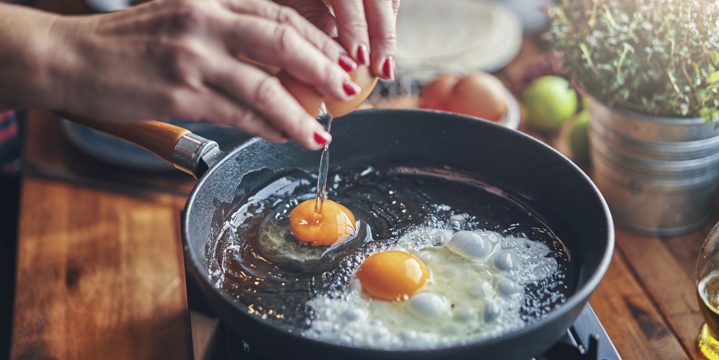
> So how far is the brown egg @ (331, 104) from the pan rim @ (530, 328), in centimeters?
approx. 18.7 centimeters
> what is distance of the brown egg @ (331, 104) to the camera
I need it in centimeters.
approx. 54.5 centimeters
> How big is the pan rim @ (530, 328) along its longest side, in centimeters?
approx. 24.7 centimeters
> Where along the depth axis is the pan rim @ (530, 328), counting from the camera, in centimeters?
approx. 47.2 centimeters
